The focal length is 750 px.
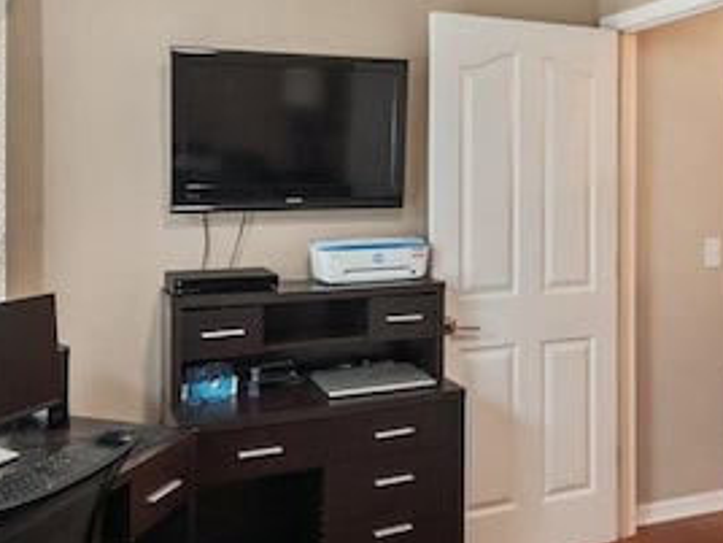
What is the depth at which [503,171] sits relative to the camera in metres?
2.80

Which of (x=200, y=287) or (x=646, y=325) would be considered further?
(x=646, y=325)

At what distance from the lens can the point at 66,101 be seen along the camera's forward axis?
8.20ft

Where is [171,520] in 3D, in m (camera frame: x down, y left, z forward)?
(0.68, 0.52, 2.26)

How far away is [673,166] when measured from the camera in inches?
123

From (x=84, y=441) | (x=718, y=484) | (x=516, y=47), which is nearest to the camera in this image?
(x=84, y=441)

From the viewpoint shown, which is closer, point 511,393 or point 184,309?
point 184,309

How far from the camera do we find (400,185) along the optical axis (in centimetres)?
277

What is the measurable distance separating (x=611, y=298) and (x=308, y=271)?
1.23 meters

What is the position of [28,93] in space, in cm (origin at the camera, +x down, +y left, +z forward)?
(-58, 106, 243)

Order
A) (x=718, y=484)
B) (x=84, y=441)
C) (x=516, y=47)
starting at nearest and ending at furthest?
(x=84, y=441), (x=516, y=47), (x=718, y=484)

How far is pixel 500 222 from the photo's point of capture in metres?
2.83

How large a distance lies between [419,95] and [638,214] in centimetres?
108

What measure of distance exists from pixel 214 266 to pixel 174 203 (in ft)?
0.96

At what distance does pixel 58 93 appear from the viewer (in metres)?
2.49

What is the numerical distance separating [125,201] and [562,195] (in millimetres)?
1615

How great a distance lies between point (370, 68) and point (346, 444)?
1.28 m

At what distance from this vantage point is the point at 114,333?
8.66 ft

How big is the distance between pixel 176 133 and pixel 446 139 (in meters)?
0.96

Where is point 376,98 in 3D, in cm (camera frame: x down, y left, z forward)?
(-64, -6, 269)

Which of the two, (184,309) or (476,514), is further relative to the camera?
(476,514)

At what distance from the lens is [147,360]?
269cm

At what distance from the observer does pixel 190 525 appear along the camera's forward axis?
226 centimetres
